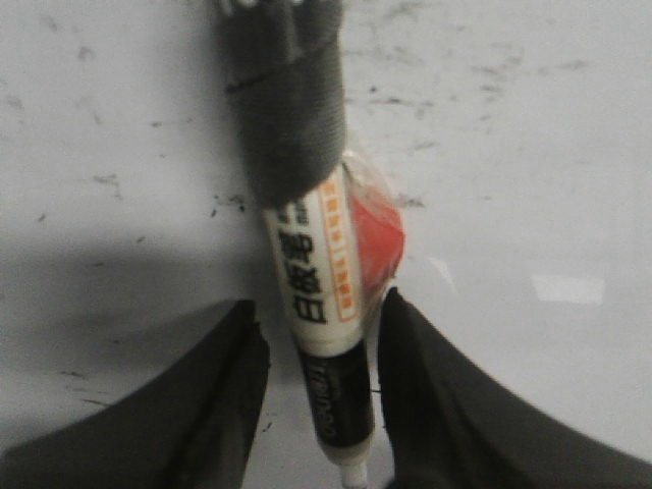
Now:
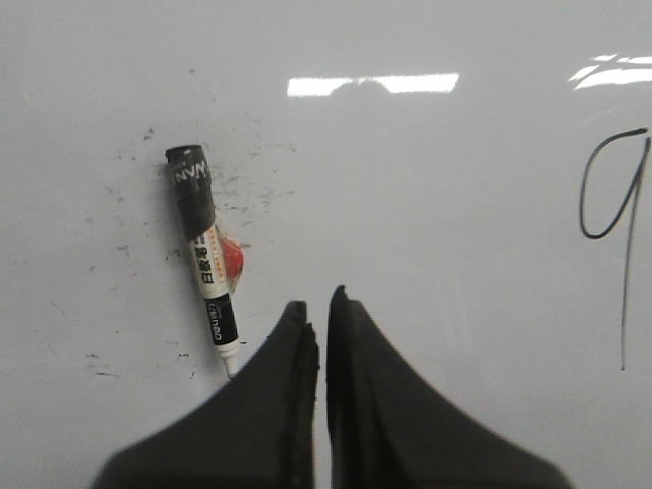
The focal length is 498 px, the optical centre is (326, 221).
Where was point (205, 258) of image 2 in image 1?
[307, 262]
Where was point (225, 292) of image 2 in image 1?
[354, 343]
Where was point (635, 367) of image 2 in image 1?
out of view
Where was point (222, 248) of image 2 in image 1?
[357, 227]
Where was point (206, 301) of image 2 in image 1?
[304, 357]
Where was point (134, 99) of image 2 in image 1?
out of view
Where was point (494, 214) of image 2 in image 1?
out of view
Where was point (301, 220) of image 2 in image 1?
[580, 150]
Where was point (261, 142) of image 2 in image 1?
out of view
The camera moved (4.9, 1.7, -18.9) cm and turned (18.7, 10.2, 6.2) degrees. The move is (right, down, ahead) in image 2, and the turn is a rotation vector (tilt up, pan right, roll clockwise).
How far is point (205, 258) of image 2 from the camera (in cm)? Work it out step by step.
Same point in image 1: (307, 262)
Lens distortion: small
Corrected for the turn = (307, 262) rotated by (-18.7, -10.2, -6.2) degrees = (225, 447)
Parallax in y = 447 − 258 = 189 px
Pixels from centre = 447 − 221 = 226 px
Depth = (focal length × move down − pixels from centre × move ahead) ÷ parallax = (498 × 1.7 − 226 × (-18.9)) ÷ 189 = (846.6 − (-4271.4)) ÷ 189 = 5118 ÷ 189 = 27.1 cm
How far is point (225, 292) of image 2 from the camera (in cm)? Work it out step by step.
Same point in image 1: (354, 343)
Lens distortion: small
Corrected for the turn = (354, 343) rotated by (-18.7, -10.2, -6.2) degrees = (287, 539)
Parallax in y = 539 − 292 = 247 px
Pixels from centre = 539 − 221 = 318 px
Depth = (focal length × move down − pixels from centre × move ahead) ÷ parallax = (498 × 1.7 − 318 × (-18.9)) ÷ 247 = (846.6 − (-6010.2)) ÷ 247 = 6856.8 ÷ 247 = 27.8 cm
